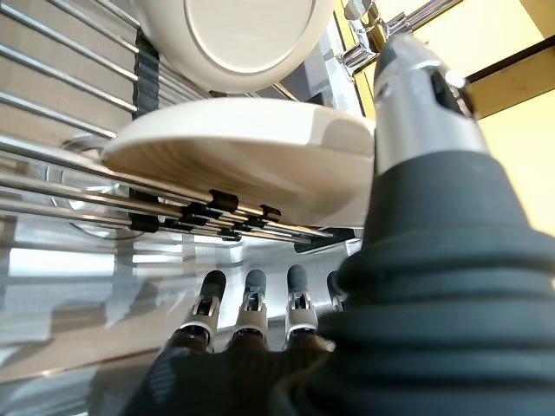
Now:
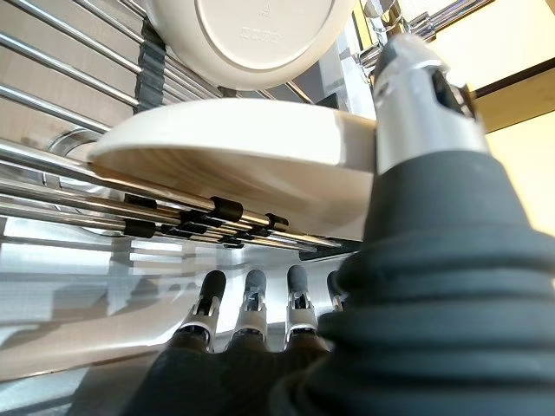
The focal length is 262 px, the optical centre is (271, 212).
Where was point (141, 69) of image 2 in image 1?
[138, 77]
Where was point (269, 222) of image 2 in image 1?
[263, 212]
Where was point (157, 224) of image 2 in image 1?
[160, 219]
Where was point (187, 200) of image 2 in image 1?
[188, 193]
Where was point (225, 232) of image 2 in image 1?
[224, 225]
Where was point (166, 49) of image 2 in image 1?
[159, 58]
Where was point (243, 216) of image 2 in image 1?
[239, 207]
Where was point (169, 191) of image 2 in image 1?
[172, 184]
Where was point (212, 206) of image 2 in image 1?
[211, 198]
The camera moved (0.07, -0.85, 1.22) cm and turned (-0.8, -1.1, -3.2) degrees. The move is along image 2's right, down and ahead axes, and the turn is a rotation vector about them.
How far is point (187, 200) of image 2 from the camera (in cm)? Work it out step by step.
Match in image 1: (188, 193)
Lens distortion: small
Without the rotation = (188, 193) rotated by (0.8, 1.1, 3.2) degrees = (195, 185)
Parallax in y = 185 - 200 = -15 px
Pixels from centre = 185 - 212 = -27 px
Depth = (focal length × move down - pixels from centre × move ahead) / parallax = (262 × (-0.85) - (-27) × 1.22) / (-15) = (-222.7 - (-32.94)) / (-15) = -189.76 / (-15) = 12.7 cm
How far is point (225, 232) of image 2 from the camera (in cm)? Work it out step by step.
Match in image 1: (224, 225)
Lens distortion: small
Without the rotation = (224, 225) rotated by (0.8, 1.1, 3.2) degrees = (229, 219)
Parallax in y = 219 - 232 = -13 px
Pixels from centre = 219 - 212 = 7 px
Depth = (focal length × move down - pixels from centre × move ahead) / parallax = (262 × (-0.85) - 7 × 1.22) / (-13) = (-222.7 - 8.54) / (-13) = -231.24 / (-13) = 17.8 cm
